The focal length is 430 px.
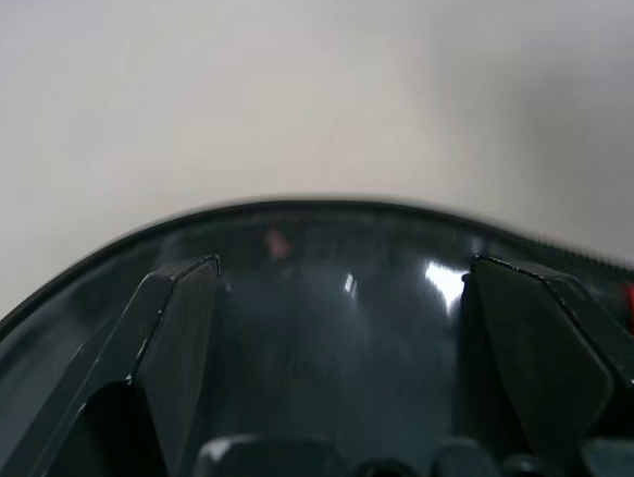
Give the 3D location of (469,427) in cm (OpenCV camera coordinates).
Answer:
(3.1, 3.8, 8.7)

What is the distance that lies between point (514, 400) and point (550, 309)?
19mm

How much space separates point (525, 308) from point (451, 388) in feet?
0.08

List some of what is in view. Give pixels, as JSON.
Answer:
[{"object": "case", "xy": [335, 284]}]

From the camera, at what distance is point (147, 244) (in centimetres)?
11.3

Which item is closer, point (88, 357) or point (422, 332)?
point (88, 357)

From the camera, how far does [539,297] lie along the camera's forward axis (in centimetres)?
7.4

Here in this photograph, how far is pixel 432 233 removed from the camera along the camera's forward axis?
110mm

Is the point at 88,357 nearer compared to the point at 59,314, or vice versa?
the point at 88,357

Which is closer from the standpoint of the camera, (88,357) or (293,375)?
(88,357)

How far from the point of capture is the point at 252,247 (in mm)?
112

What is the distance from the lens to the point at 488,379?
91mm

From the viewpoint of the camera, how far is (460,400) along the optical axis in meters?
0.09

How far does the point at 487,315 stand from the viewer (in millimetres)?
93

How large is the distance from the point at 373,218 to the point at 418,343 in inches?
1.34

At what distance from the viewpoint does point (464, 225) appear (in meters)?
0.11

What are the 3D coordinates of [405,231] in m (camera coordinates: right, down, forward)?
(0.023, -0.002, 0.111)
